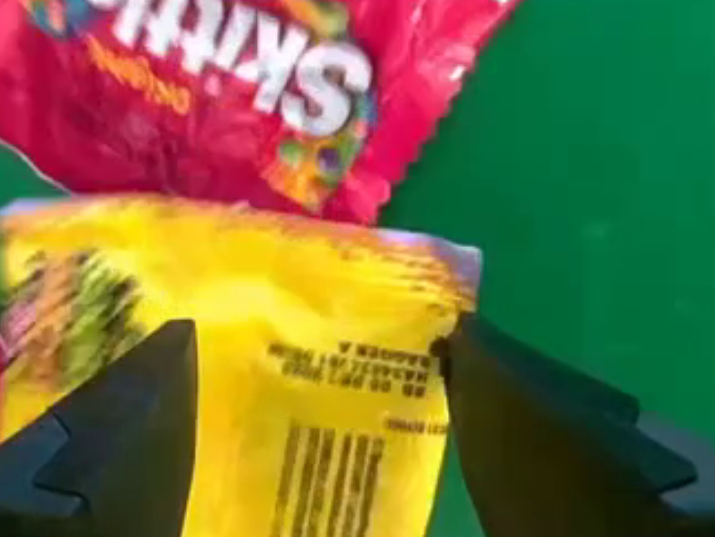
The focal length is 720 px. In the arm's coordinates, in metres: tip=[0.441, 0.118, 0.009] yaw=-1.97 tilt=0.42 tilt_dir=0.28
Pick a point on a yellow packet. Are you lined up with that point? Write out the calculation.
Yellow packet: at (249, 424)
Where the gripper would land: (330, 347)
Error right in the image ≈ -0.012 m
Error up in the image ≈ -0.013 m
Image right, in the arm's axes = (cos(yaw), sin(yaw)) = (cos(-1.97), sin(-1.97)) = (-0.389, -0.921)
Image up, in the arm's axes = (-sin(yaw), cos(yaw)) = (0.921, -0.389)
Move = error right × image right + error up × image up = -0.012 × (-0.389, -0.921) + (-0.013) × (0.921, -0.389) = (-0.007, 0.016) m
New position = tip + move = (0.441, 0.118) + (-0.007, 0.016) = (0.434, 0.134) m
Distance to move = √((-0.007)² + 0.016²) = 0.017 m
Lined up (within 0.02 m)? 0.017 < 0.02, so yes
